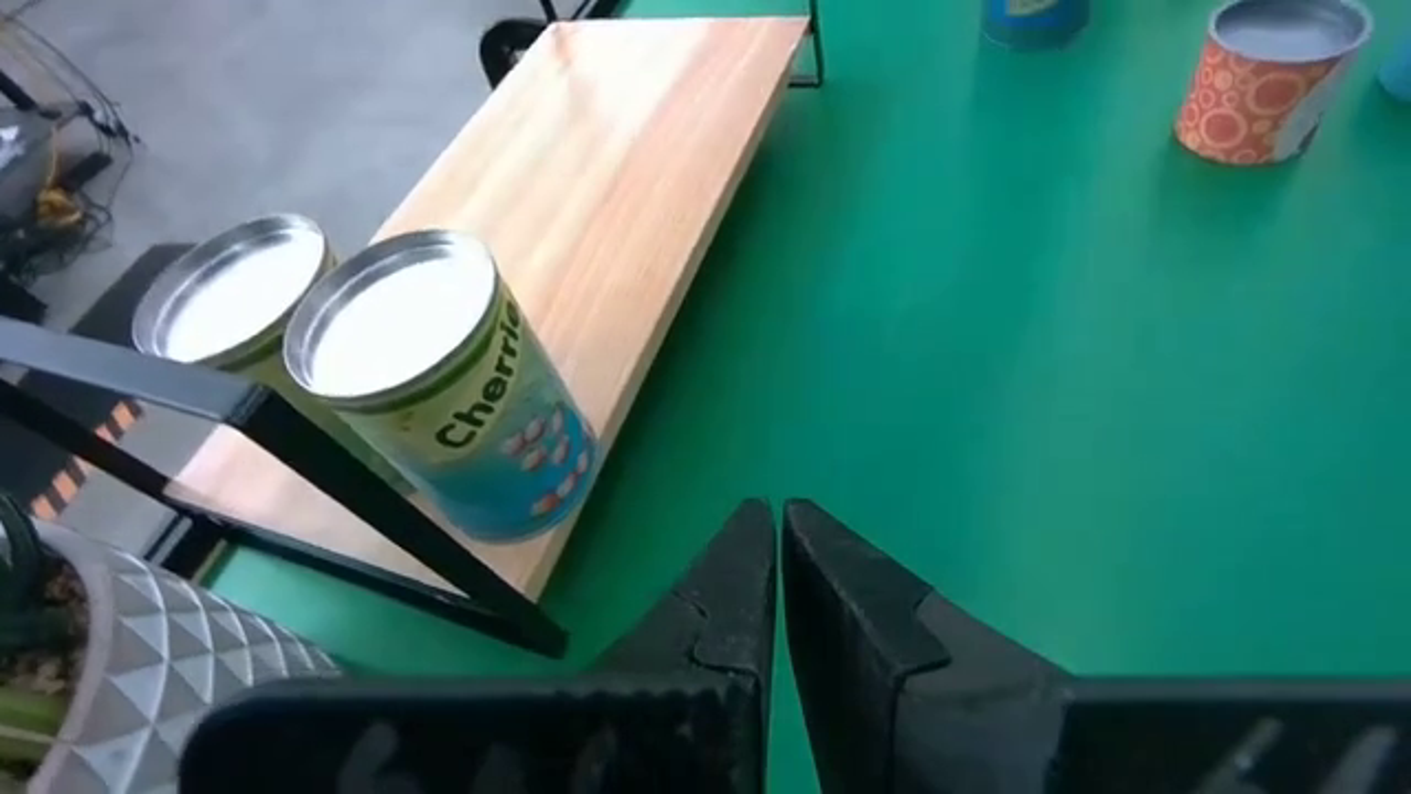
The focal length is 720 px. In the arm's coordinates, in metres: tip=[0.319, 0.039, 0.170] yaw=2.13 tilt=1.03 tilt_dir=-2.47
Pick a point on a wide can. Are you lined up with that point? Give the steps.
Wide can: at (413, 351)
Spot straight below the gripper: (833, 771)
Offset right in the image ≈ -0.103 m
Offset up in the image ≈ 0.083 m
Image right, in the arm's axes = (cos(yaw), sin(yaw)) = (cos(2.13), sin(2.13)) = (-0.531, 0.848)
Image up, in the arm's axes = (-sin(yaw), cos(yaw)) = (-0.848, -0.531)
Move = offset right × image right + offset up × image up = -0.103 × (-0.531, 0.848) + 0.083 × (-0.848, -0.531) = (-0.016, -0.131) m
Target = tip + move = (0.319, 0.039) + (-0.016, -0.131) = (0.303, -0.092) m
Distance to move = √((-0.016)² + (-0.131)²) = 0.132 m
Lined up (within 0.02 m)? 0.132 ≥ 0.02, so no
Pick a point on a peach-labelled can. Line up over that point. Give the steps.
Peach-labelled can: at (1282, 43)
Spot straight below the gripper: (833, 771)
Offset right in the image ≈ 0.247 m
Offset up in the image ≈ 0.293 m
Image right, in the arm's axes = (cos(yaw), sin(yaw)) = (cos(2.13), sin(2.13)) = (-0.531, 0.848)
Image up, in the arm's axes = (-sin(yaw), cos(yaw)) = (-0.848, -0.531)
Move = offset right × image right + offset up × image up = 0.247 × (-0.531, 0.848) + 0.293 × (-0.848, -0.531) = (-0.380, 0.054) m
Target = tip + move = (0.319, 0.039) + (-0.380, 0.054) = (-0.061, 0.093) m
Distance to move = √((-0.380)² + 0.054²) = 0.384 m
Already lined up (within 0.02 m)? 0.384 ≥ 0.02, so no
